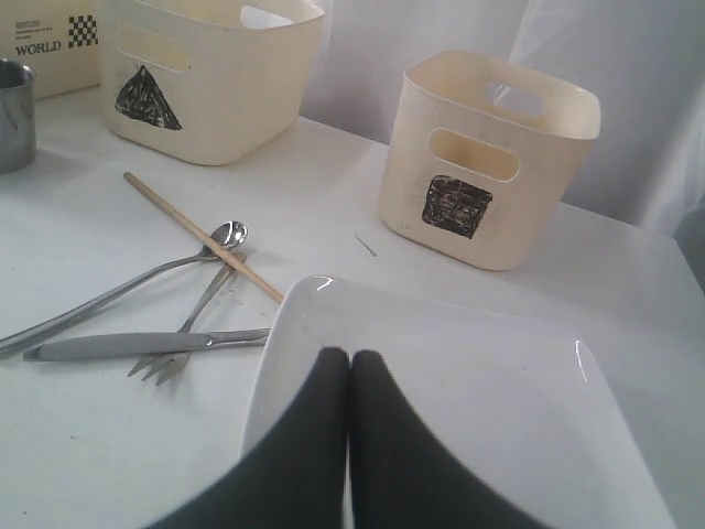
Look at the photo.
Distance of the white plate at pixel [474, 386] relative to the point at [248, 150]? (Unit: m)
0.368 m
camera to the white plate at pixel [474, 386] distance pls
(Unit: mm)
370 mm
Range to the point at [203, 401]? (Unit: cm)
32.0 cm
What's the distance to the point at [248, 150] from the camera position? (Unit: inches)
23.8 in
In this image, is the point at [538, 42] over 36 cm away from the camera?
yes
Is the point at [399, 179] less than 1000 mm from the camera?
yes
